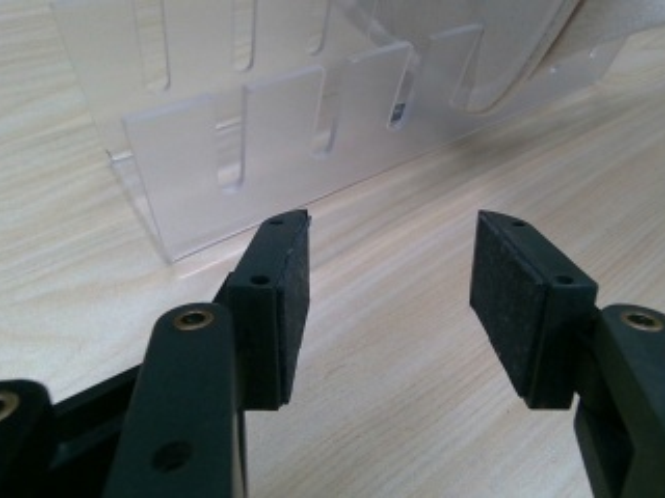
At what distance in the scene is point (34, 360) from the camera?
0.15 meters

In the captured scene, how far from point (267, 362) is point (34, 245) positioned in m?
0.14

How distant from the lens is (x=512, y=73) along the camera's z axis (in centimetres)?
15.0

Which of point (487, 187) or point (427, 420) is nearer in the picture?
point (427, 420)

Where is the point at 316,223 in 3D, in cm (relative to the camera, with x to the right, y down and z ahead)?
(-0.6, -1.1, 19.9)

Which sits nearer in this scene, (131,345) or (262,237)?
(262,237)

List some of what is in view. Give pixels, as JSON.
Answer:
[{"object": "clear rack", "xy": [267, 125]}]

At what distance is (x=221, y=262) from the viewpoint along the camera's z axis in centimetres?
18.2

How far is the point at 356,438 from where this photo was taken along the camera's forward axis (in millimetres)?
146

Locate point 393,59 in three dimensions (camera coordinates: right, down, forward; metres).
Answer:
(0.023, -0.070, 0.164)

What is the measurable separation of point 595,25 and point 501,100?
39 mm

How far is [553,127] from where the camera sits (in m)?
0.26

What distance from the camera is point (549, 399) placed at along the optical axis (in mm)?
82

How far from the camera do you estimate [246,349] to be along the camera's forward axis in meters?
0.08

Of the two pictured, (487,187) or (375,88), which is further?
(487,187)

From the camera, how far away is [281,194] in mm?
185

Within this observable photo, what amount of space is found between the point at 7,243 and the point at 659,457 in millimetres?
207

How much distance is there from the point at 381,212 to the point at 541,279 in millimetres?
132
